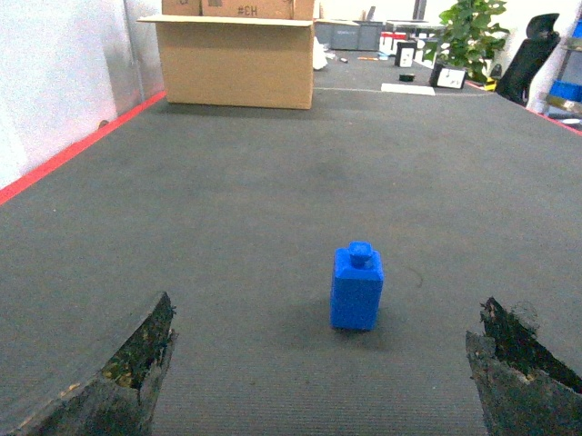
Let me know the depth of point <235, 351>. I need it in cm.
35.5cm
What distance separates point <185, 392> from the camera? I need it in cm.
31.7cm
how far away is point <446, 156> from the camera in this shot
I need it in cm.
84.2cm
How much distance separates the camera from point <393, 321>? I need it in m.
0.392m
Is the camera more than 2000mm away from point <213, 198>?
no
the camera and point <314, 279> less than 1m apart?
yes
